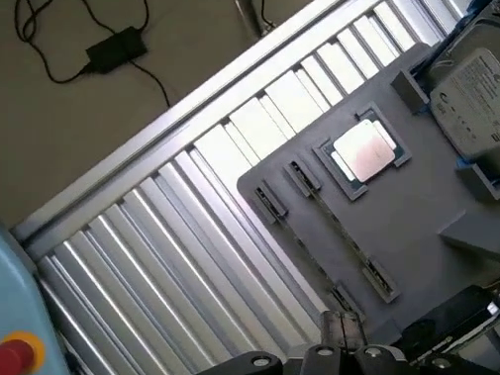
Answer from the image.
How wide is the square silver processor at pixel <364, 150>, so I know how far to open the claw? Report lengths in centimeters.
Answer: 5
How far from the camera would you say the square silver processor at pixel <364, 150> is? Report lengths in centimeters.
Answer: 32
